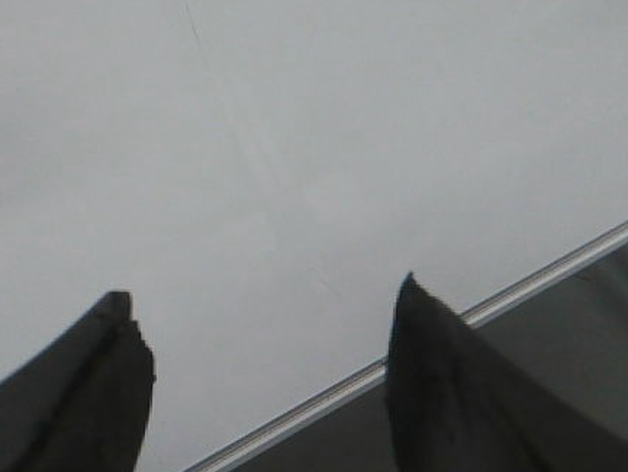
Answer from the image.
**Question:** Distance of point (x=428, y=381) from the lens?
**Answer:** I'd say 109mm.

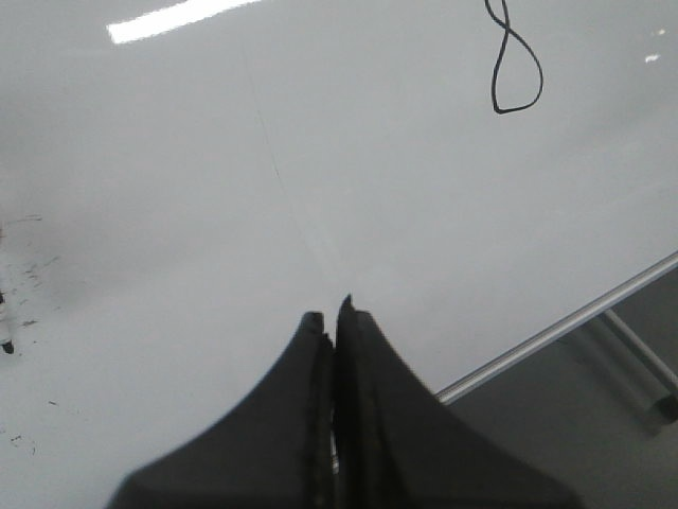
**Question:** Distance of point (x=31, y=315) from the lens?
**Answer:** I'd say 309mm.

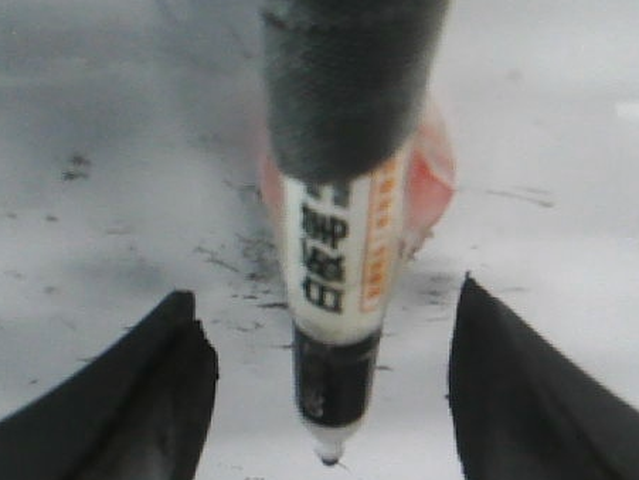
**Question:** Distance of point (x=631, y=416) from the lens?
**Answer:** I'd say 81mm.

